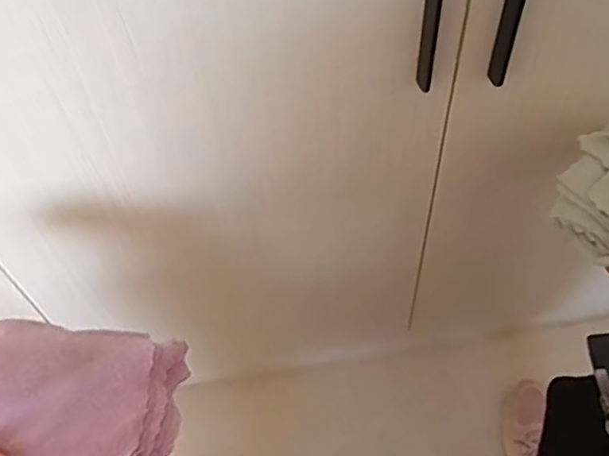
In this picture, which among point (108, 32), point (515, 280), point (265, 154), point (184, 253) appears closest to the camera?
point (108, 32)

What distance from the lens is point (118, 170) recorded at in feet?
1.756

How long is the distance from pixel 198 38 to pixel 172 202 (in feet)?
0.630

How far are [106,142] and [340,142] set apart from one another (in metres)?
0.187

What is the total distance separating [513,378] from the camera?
3.310ft

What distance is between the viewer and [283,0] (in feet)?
1.341

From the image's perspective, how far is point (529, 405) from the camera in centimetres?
88.4

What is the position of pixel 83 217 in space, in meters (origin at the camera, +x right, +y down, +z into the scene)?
(-0.191, -0.013, 0.581)

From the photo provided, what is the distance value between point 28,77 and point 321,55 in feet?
0.665

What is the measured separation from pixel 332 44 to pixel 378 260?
335mm

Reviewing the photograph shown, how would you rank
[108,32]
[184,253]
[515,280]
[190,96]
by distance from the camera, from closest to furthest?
[108,32] → [190,96] → [184,253] → [515,280]

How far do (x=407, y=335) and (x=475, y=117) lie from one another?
0.524 meters

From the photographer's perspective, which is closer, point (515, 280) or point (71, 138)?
point (71, 138)

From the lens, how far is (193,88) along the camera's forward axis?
0.466 metres

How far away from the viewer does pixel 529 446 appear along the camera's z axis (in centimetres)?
84.0

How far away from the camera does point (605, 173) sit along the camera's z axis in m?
0.474

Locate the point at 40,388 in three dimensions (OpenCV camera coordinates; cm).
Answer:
(-16.7, 10.1, 44.3)

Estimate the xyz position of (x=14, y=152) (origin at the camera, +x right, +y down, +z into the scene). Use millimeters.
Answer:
(-217, -61, 504)

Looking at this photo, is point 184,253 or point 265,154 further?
point 184,253

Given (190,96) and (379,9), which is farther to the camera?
(190,96)

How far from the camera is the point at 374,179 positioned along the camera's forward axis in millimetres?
589

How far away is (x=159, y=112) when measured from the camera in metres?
0.483

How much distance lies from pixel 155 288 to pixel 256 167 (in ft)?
0.813
